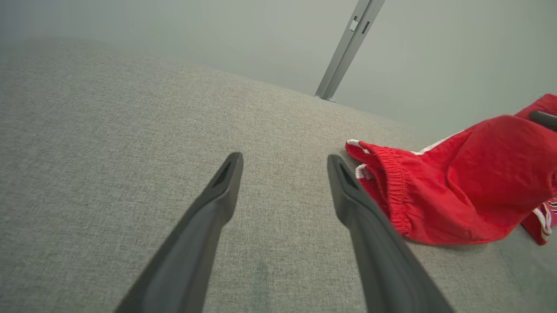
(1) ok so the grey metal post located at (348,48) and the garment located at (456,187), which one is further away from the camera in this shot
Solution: The grey metal post
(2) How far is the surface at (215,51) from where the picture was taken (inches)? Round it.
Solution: ~22 in
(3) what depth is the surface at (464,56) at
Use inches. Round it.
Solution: ~25 in
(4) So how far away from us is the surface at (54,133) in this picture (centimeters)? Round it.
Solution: ~17 cm
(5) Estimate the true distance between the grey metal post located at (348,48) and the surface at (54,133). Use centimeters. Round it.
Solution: ~67 cm
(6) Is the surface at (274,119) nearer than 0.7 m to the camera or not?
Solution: Yes
